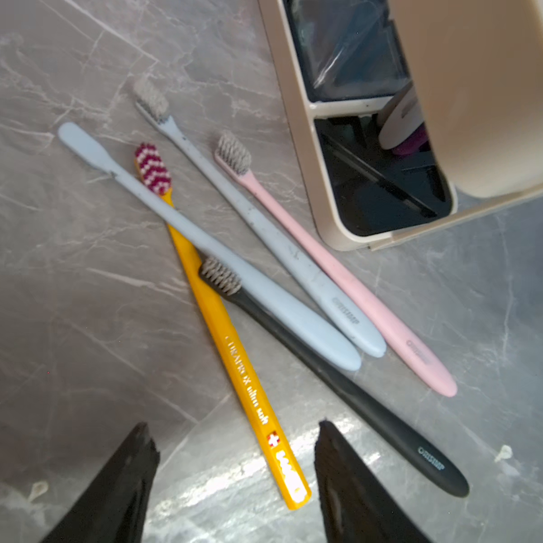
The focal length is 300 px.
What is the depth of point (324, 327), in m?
0.159
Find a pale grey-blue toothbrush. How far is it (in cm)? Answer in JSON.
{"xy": [257, 225], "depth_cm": 16.2}
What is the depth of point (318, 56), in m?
0.170
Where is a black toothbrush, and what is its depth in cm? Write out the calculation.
Position in the image: (328, 377)
Edge pixels: (204, 260), (467, 494)
Size in pixels = sqrt((467 - 204)^2 + (494 - 260)^2) = 352 px
Real size: about 18.3 cm
Distance from the camera = focal length * real size / size in pixels = 300 * 18.3 / 352 = 15.6 cm
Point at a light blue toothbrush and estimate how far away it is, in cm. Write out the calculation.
Position in the image: (244, 274)
Edge pixels: (61, 126), (359, 367)
Size in pixels = sqrt((359 - 61)^2 + (367 - 126)^2) = 383 px
Real size: about 18.3 cm
Distance from the camera = focal length * real size / size in pixels = 300 * 18.3 / 383 = 14.3 cm
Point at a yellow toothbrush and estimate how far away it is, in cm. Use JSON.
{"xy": [235, 352], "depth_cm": 14.7}
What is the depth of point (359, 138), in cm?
17.2
